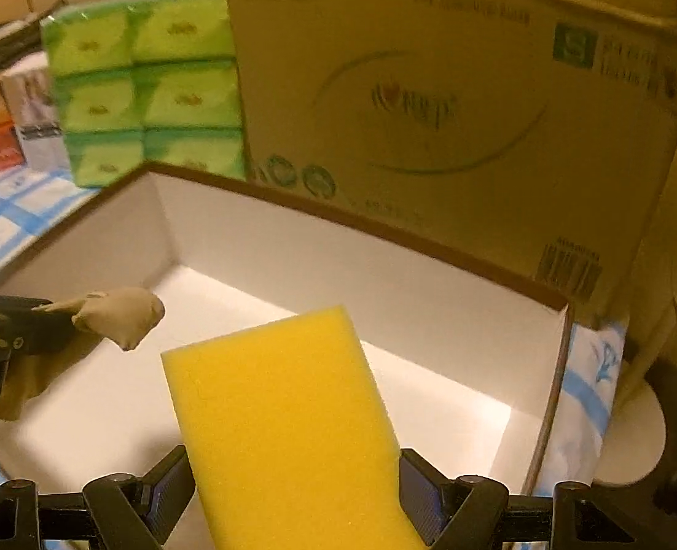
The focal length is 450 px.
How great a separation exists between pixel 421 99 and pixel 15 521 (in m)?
0.365

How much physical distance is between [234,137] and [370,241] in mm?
276

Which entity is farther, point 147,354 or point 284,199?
point 147,354

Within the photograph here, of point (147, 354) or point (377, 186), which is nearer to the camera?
point (147, 354)

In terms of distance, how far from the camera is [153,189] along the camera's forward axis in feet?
1.220

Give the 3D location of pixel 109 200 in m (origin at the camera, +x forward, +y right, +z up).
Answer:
(0.334, -0.180, 0.065)

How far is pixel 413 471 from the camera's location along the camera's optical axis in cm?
11.3

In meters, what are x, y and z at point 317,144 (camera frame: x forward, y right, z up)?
(0.439, -0.019, 0.128)

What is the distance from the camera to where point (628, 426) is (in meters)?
0.784

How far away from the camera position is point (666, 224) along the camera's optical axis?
630 millimetres

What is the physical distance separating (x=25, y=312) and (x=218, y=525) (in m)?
0.107

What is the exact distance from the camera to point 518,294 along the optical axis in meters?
0.263

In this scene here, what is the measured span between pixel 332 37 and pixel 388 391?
0.291 m

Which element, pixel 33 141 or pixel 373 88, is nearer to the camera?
pixel 373 88

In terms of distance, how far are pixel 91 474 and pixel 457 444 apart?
26.3cm

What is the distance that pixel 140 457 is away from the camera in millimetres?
285

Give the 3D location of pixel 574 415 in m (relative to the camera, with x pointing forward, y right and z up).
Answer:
(0.317, 0.189, -0.102)

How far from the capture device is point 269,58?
1.323 ft

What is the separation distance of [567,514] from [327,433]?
77 millimetres

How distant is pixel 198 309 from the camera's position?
1.280 ft

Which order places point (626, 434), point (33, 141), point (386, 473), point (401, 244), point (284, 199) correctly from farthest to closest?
1. point (626, 434)
2. point (33, 141)
3. point (284, 199)
4. point (401, 244)
5. point (386, 473)

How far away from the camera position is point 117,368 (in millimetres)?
340

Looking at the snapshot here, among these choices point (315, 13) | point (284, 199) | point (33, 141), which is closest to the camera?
point (284, 199)
